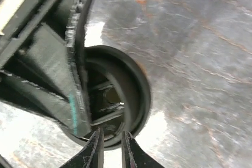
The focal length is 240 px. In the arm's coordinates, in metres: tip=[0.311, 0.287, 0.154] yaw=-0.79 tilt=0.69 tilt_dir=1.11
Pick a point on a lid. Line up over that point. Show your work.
Lid: at (135, 87)
Going straight down, the gripper lands at: (123, 122)
Offset right in the picture ≈ 0.007 m
Offset up in the picture ≈ 0.025 m
Picture right, in the arm's axes = (cos(yaw), sin(yaw)) = (cos(-0.79), sin(-0.79)) = (0.704, -0.710)
Picture up, in the arm's axes = (-sin(yaw), cos(yaw)) = (0.710, 0.704)
Move = offset right × picture right + offset up × picture up = 0.007 × (0.704, -0.710) + 0.025 × (0.710, 0.704) = (0.023, 0.013) m
Target = tip + move = (0.311, 0.287) + (0.023, 0.013) = (0.334, 0.300) m
Distance to move = √(0.023² + 0.013²) = 0.026 m
Lined up before the move (within 0.02 m)? 0.026 ≥ 0.02, so no
